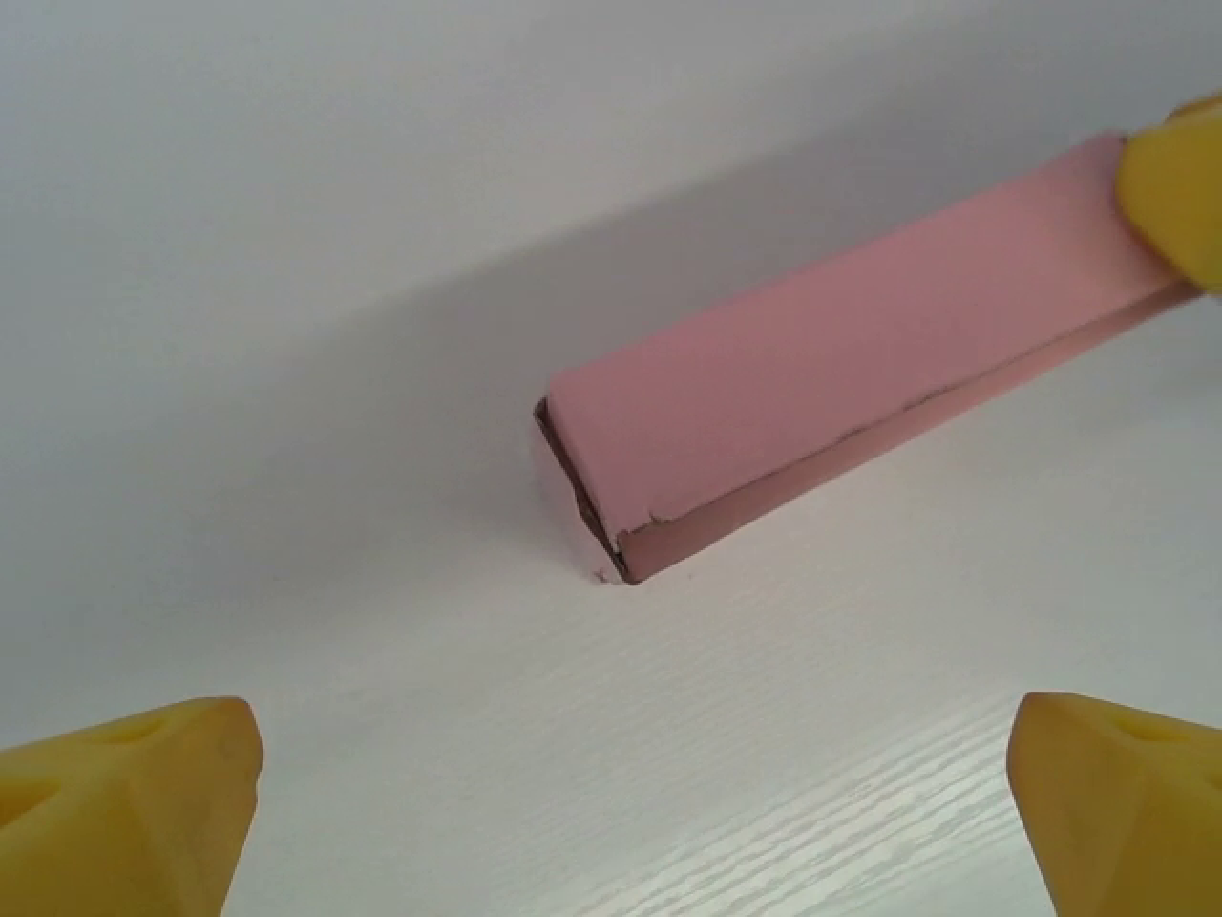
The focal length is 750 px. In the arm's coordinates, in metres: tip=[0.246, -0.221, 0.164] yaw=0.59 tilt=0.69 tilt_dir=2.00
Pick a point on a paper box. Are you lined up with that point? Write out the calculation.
Paper box: at (860, 363)
Going straight down, the gripper lands at: (558, 668)
Error right in the image ≈ 0.054 m
Error up in the image ≈ 0.065 m
Image right, in the arm's axes = (cos(yaw), sin(yaw)) = (cos(0.59), sin(0.59)) = (0.831, 0.556)
Image up, in the arm's axes = (-sin(yaw), cos(yaw)) = (-0.556, 0.831)
Move = error right * image right + error up * image up = 0.054 * (0.831, 0.556) + 0.065 * (-0.556, 0.831) = (0.009, 0.084) m
New position = tip + move = (0.246, -0.221) + (0.009, 0.084) = (0.255, -0.137) m
Distance to move = sqrt(0.009^2 + 0.084^2) = 0.084 m
Lined up (within 0.02 m)? 0.084 >= 0.02, so no
